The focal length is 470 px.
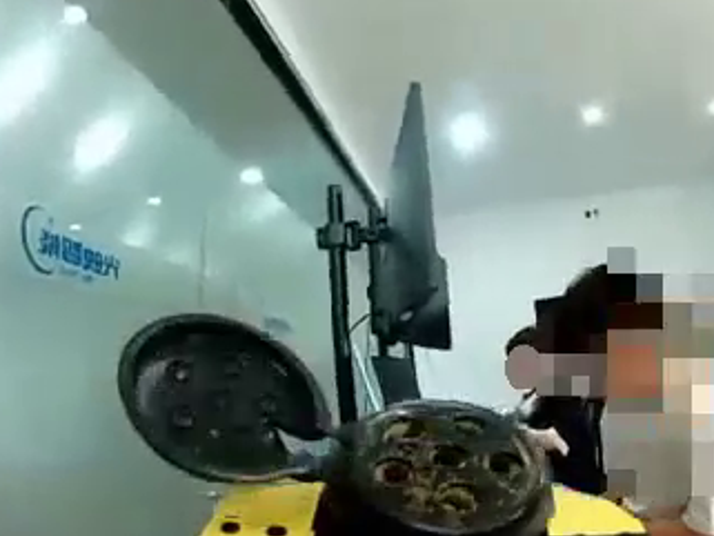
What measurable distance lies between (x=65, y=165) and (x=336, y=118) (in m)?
1.731

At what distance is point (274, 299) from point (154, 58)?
83.6 centimetres

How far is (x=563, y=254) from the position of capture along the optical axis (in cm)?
333.6

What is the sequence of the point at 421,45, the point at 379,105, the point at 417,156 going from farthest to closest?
1. the point at 379,105
2. the point at 421,45
3. the point at 417,156

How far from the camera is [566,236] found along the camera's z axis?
3342mm

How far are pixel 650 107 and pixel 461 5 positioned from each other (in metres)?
1.378

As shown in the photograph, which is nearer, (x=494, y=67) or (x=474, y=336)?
(x=494, y=67)

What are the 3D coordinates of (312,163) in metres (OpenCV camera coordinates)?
(-0.204, -0.467, 2.069)

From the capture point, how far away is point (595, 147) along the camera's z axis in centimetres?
260.1

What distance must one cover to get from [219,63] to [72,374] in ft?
3.352

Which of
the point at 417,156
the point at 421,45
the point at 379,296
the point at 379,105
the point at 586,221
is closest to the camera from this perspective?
the point at 417,156

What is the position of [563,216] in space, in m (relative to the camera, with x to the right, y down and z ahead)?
(1.595, -0.411, 3.390)

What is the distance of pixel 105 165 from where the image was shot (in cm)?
81.0

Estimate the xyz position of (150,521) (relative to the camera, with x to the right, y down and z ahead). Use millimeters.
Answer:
(-420, 482, 757)

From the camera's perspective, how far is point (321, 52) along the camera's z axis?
1.805 m

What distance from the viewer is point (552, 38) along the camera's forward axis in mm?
1727

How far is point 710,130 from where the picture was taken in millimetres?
2281

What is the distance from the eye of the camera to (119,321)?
2.653ft

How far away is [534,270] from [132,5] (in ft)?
10.489

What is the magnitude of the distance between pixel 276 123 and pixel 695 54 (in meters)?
1.986

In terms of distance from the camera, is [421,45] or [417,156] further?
[421,45]

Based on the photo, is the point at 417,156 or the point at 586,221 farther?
the point at 586,221

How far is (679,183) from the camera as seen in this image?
3013mm
